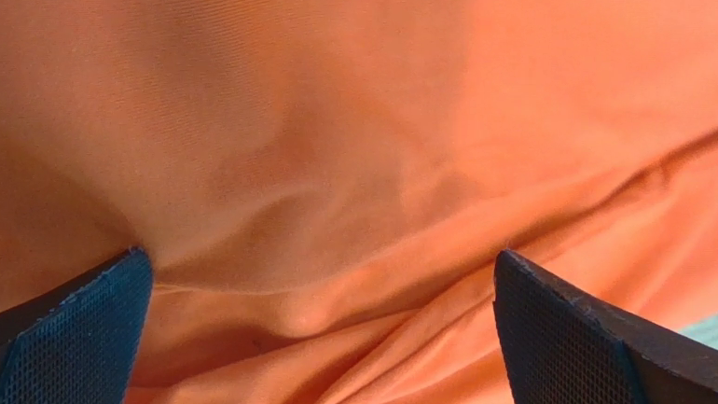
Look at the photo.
1. Estimate how far from the lens pixel 269,83 is. In mm, please. No need to be exact.
143 millimetres.
2. If I drew a straight line from pixel 182,265 to pixel 269,83, how long would it be (mm)? No need to be exact.
52 millimetres.
3. From where this photo was taken, how far away is pixel 287,141 (mm)? No need to be exact.
151 millimetres.
4. does pixel 260,331 exceed 260 millimetres in distance from the camera
No.
5. Find the distance between pixel 285,6 and the camera. In mm, please. No need to be exact.
136 millimetres.
